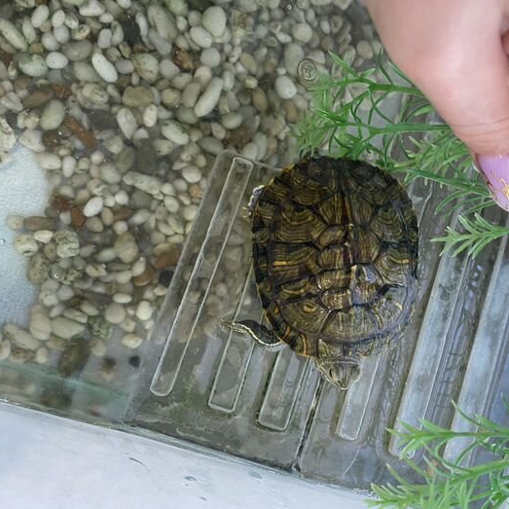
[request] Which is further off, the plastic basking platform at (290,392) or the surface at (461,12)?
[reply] plastic basking platform at (290,392)
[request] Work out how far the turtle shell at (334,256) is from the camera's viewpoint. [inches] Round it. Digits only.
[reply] 11
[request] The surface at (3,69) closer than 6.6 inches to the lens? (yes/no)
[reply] No
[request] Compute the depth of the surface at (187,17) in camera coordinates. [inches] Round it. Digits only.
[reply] 12
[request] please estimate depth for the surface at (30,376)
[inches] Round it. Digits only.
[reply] 12
